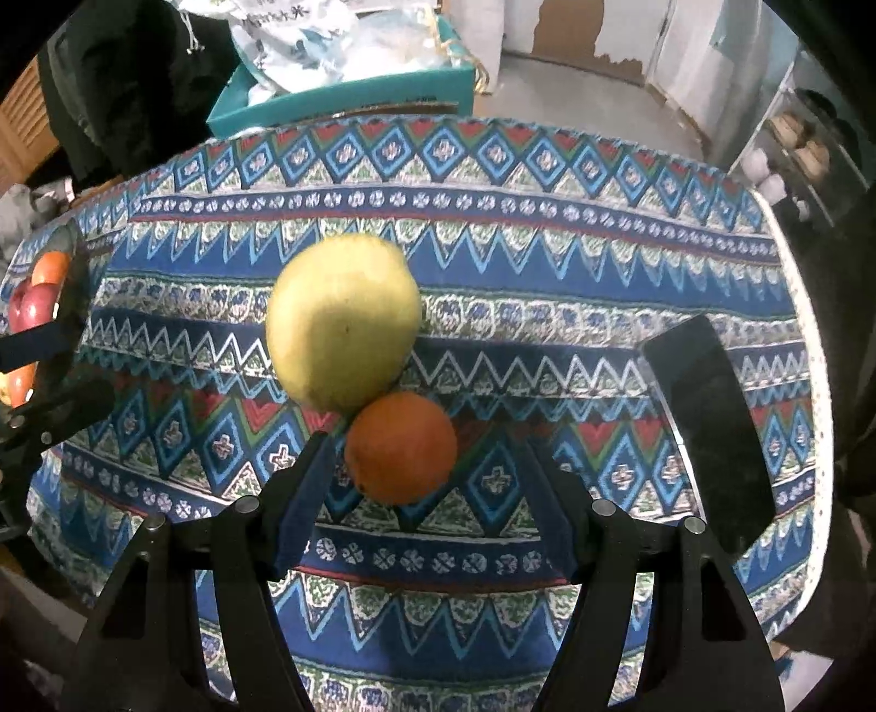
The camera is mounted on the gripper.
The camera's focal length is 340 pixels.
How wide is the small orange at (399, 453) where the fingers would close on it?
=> 4.5 centimetres.
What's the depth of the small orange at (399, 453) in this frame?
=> 12.1 centimetres.
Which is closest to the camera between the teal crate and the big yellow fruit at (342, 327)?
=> The big yellow fruit.
